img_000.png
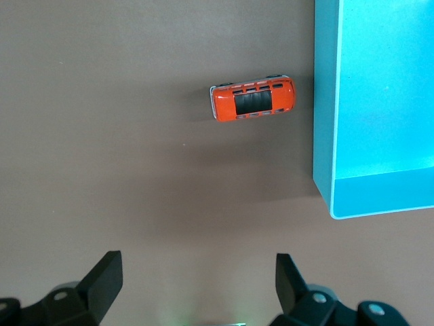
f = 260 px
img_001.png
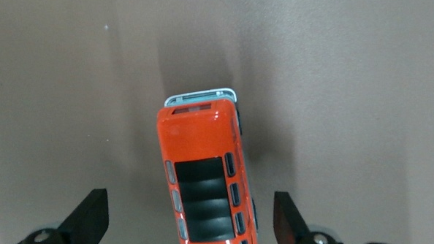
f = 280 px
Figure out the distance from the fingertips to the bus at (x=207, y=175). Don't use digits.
Two centimetres
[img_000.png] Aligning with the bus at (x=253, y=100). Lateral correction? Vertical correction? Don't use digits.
Six centimetres to the right / twelve centimetres up
